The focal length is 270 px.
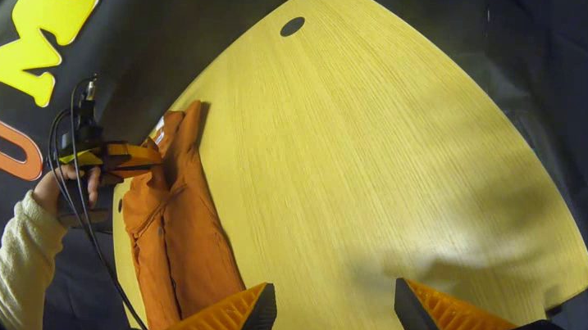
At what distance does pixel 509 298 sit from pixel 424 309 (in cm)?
11.4

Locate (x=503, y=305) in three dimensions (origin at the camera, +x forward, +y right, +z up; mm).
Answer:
(125, 155, -124)

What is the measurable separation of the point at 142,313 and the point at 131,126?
0.61 m

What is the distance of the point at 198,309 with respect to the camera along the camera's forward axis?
1.183 ft

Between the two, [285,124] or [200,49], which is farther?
[200,49]

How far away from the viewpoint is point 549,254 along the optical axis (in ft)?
0.37

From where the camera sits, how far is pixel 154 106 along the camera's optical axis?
663 mm

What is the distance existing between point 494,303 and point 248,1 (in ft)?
2.25

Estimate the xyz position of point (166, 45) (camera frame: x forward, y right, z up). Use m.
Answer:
(0.494, -0.300, 0.306)

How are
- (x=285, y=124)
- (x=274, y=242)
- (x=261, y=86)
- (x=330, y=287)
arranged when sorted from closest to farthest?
(x=330, y=287) → (x=274, y=242) → (x=285, y=124) → (x=261, y=86)

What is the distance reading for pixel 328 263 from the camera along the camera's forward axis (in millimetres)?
243

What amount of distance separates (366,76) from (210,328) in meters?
0.30

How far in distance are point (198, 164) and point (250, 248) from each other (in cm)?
22.2

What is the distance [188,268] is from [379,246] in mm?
344

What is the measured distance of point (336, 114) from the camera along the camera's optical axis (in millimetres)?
295

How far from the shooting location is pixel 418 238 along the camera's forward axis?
19.3cm

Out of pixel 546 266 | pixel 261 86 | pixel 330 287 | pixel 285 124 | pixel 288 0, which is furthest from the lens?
pixel 288 0

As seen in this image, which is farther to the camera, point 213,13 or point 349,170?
point 213,13

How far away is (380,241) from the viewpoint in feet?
0.71

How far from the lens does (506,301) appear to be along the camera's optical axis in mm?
125

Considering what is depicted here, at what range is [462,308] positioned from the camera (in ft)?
0.28

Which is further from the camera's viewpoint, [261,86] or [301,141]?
[261,86]

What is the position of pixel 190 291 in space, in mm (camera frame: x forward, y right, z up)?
(384, -188, -241)
